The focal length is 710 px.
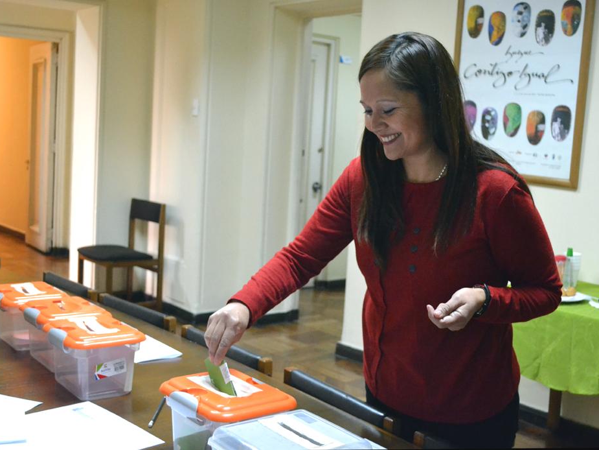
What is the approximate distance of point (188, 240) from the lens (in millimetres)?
5418

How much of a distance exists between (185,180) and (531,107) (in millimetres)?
2710

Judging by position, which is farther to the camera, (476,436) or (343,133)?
(343,133)

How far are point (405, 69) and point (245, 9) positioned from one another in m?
4.14

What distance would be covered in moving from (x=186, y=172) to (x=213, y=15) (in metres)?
1.16

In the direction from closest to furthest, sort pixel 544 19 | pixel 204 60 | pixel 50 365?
pixel 50 365 → pixel 544 19 → pixel 204 60

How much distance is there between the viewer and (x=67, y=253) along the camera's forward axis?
7952 millimetres

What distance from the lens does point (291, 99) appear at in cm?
535

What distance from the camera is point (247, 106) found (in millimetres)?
5416

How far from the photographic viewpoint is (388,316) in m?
1.60

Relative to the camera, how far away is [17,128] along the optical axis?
880 cm

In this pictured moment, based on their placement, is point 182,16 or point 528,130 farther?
point 182,16

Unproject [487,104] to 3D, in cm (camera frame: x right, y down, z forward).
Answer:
(101, -64, 384)

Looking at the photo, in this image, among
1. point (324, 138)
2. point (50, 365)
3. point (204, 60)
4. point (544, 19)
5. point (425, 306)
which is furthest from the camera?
point (324, 138)

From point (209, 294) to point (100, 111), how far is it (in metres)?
1.67

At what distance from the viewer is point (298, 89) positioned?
211 inches

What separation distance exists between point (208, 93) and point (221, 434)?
4.23 meters

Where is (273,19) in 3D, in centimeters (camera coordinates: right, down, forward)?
(-19, -148, 515)

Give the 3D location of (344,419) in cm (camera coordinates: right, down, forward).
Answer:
(10, 42, 155)

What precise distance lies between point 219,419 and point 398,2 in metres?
3.46

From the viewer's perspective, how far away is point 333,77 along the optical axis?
680 centimetres

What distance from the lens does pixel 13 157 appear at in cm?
896
